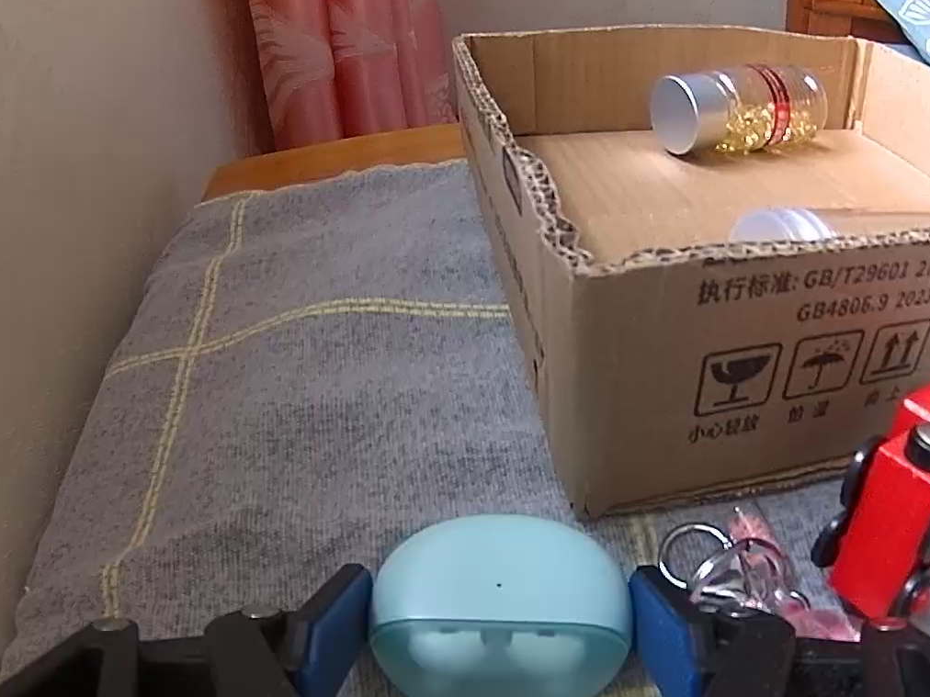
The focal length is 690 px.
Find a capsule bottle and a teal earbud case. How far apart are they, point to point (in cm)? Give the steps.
Capsule bottle: at (741, 109), depth ≈ 29.5 cm
Teal earbud case: at (499, 619), depth ≈ 12.2 cm
Offset across the image ≈ 22.0 cm
Depth offset = 29.5 − 12.2 = 17.3 cm
Distance = √(offset across the image² + depth offset²) = √(22.0² + 17.3²) = 28.0 cm
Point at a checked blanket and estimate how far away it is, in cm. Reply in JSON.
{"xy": [290, 389], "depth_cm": 21.9}
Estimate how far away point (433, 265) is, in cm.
26.8
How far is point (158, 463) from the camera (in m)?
0.203
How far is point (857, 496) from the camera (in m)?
0.139
